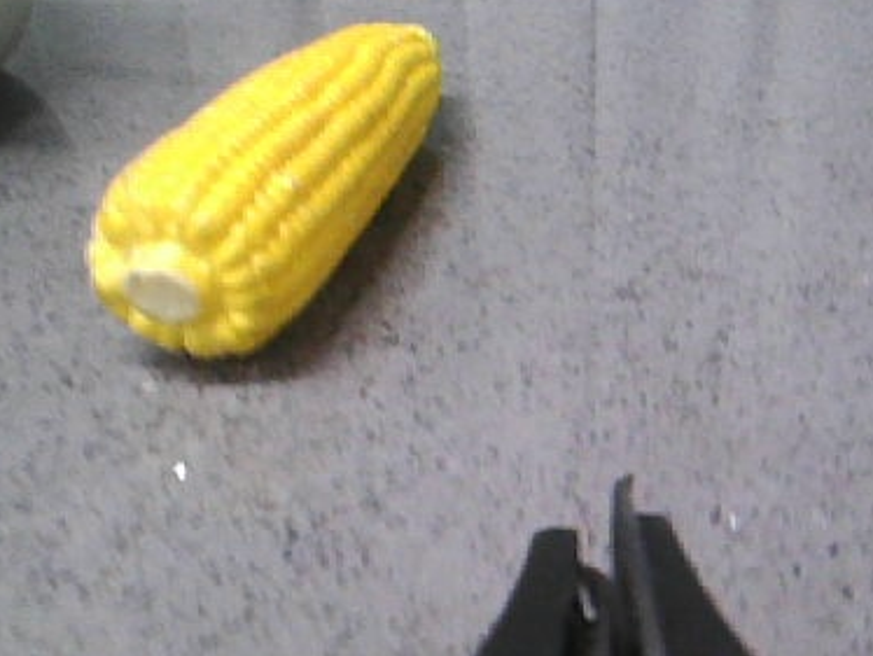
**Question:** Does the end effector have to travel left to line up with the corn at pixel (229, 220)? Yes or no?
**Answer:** Yes

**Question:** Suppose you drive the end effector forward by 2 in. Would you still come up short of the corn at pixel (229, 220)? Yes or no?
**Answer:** Yes

